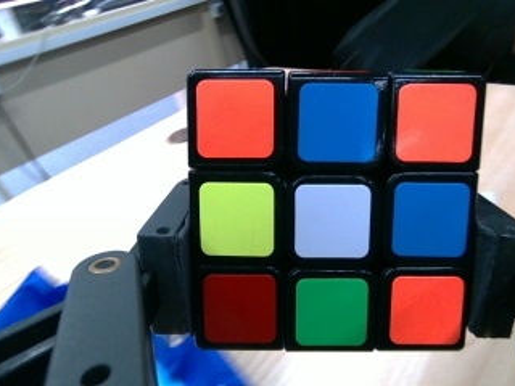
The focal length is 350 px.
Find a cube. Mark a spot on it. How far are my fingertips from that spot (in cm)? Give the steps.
Where the fingertips would meet: pixel (312, 199), depth ≈ 11.2 cm
Cube: pixel (335, 211), depth ≈ 7.3 cm
Forward = object depth - fingertip depth = 7.3 - 11.2 = -3.9 cm
Right of the fingertips ≈ 0.2 cm
Down from the fingertips ≈ 0.2 cm
Straight-line distance = √(forward² + right² + down²) = √((-3.9)² + 0.2² + 0.2²) = 3.9 cm
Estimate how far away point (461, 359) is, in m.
0.175
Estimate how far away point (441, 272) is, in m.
0.073
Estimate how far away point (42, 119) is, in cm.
134.3
